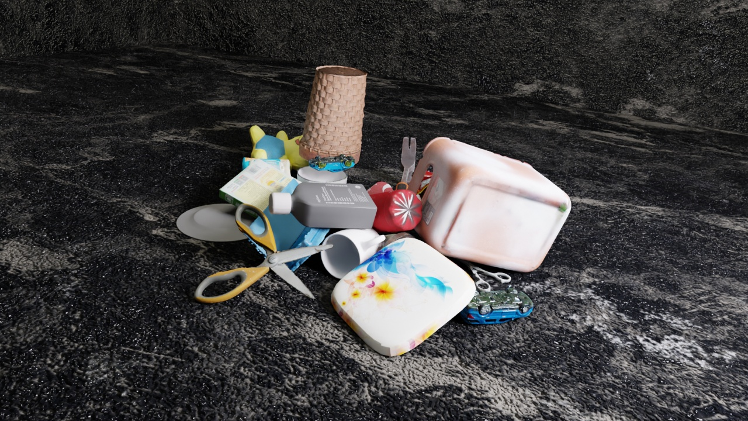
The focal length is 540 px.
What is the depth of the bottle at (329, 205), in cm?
91.6
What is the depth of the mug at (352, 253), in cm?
93.0
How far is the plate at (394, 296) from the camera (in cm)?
81.4
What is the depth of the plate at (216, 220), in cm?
107.6
